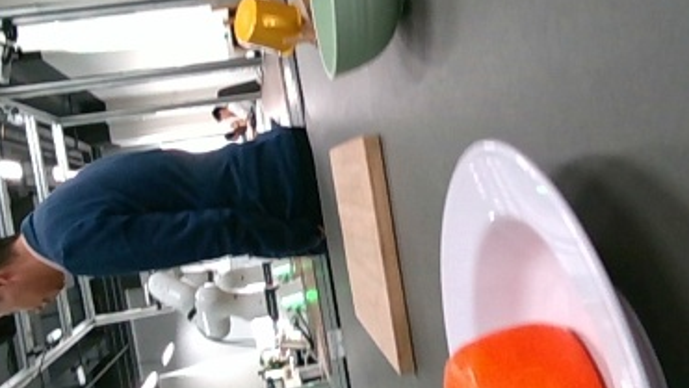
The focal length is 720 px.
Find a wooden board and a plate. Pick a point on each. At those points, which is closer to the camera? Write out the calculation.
Wooden board: at (357, 162), depth ≈ 76.5 cm
Plate: at (520, 260), depth ≈ 31.7 cm
Depths: 31.7 < 76.5
Answer: plate
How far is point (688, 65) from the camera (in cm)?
20.3
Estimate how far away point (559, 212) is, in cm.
21.5
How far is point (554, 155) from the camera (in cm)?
30.5
